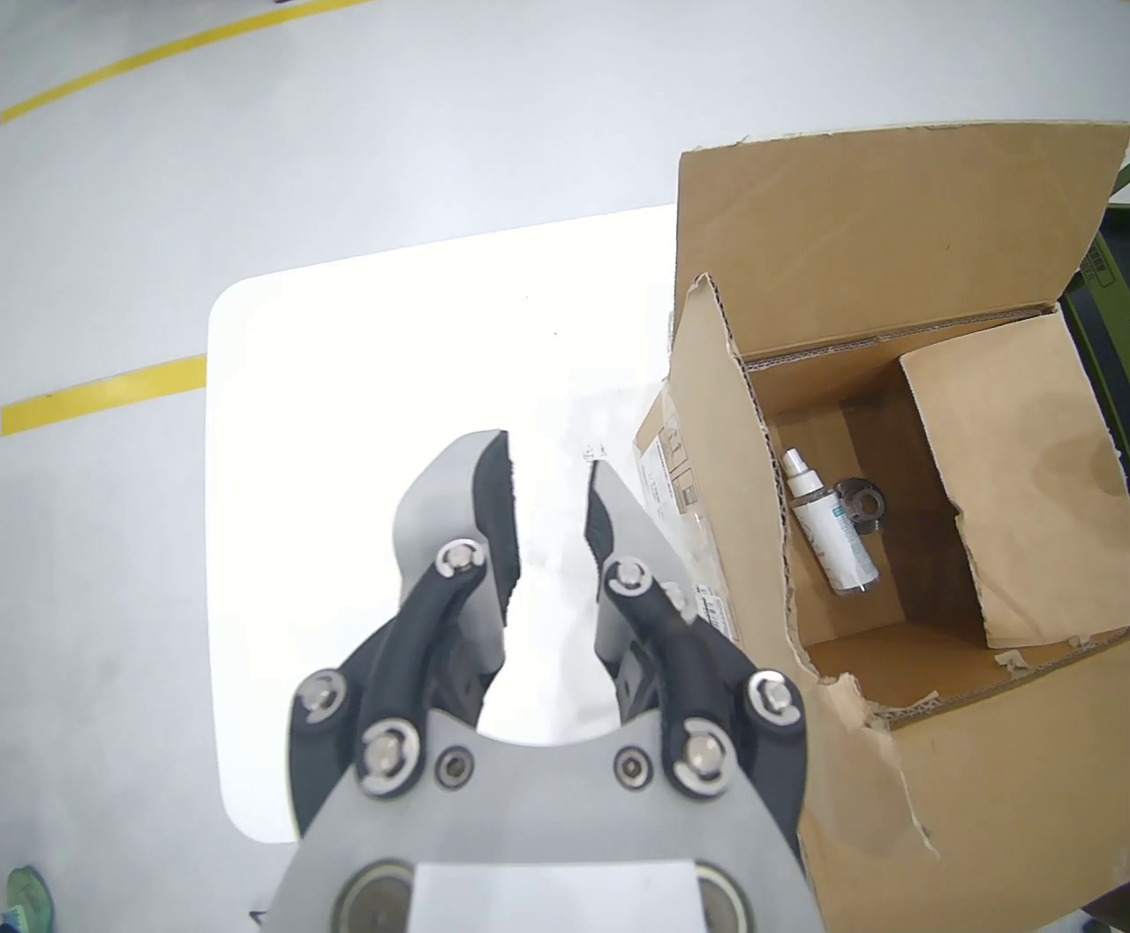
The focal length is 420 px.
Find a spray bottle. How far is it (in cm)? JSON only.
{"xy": [830, 526], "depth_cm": 37.2}
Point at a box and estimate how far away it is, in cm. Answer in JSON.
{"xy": [883, 221], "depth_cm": 22.1}
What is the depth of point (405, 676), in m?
0.07
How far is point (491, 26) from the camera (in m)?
1.38
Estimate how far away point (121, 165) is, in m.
1.29
